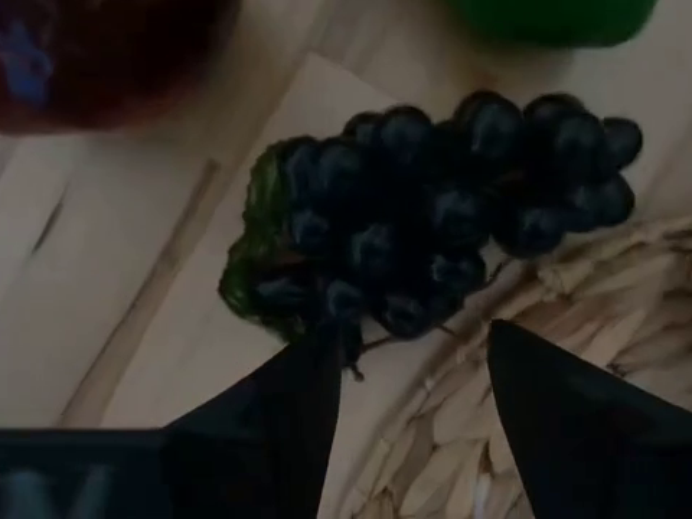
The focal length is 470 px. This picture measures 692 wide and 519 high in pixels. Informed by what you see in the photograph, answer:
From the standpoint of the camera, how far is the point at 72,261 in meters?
0.171

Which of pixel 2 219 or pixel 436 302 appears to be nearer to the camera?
pixel 436 302

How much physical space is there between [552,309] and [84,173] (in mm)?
172

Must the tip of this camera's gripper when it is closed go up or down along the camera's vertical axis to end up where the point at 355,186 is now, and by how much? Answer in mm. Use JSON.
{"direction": "up", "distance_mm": 38}

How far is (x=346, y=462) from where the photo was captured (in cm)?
17.4

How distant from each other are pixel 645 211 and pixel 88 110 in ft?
0.606

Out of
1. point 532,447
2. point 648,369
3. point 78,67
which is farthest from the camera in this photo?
point 648,369

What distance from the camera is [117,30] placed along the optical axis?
0.357 feet

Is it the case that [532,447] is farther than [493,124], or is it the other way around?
[493,124]

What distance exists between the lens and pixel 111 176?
170 millimetres

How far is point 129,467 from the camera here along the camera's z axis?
3.5cm

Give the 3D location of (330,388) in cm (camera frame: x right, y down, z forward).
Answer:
(-0.3, 2.4, 8.8)

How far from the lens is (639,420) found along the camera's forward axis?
0.194 feet

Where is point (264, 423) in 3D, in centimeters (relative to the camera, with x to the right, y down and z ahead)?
(-1.1, 2.1, 6.2)

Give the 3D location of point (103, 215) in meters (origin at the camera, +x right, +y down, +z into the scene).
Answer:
(-0.085, -0.015, 0.170)

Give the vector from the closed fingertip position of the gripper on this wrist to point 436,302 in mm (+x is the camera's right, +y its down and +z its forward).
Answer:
(7, -8, 22)

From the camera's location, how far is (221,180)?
169 mm

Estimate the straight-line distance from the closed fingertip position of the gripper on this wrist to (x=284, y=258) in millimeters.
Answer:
45

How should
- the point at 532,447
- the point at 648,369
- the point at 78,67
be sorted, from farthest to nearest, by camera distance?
the point at 648,369 > the point at 78,67 > the point at 532,447

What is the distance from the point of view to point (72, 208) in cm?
17.0

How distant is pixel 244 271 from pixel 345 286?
0.028 m

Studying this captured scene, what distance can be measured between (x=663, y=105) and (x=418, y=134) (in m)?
0.118

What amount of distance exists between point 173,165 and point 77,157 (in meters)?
0.033

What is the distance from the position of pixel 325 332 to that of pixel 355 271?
1.04 inches

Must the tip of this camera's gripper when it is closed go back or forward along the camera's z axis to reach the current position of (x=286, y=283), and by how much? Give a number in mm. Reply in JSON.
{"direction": "forward", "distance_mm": 19}

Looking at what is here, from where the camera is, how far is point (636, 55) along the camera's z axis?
0.544 ft
